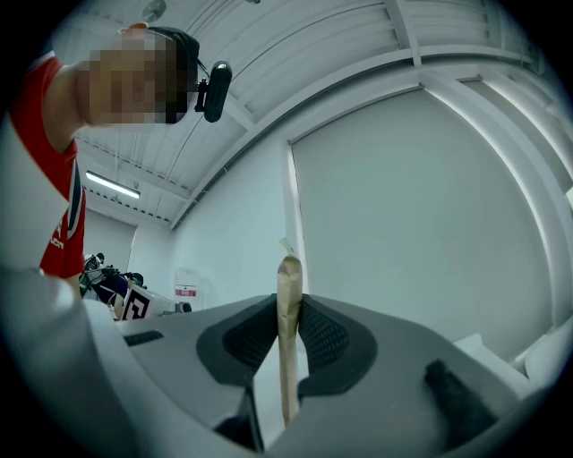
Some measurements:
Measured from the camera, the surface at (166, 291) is 232.9 cm away.
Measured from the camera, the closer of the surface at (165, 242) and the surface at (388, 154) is the surface at (388, 154).
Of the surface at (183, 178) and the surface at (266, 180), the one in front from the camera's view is the surface at (266, 180).
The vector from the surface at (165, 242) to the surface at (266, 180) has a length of 368.9 cm.
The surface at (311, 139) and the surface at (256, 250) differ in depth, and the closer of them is the surface at (256, 250).
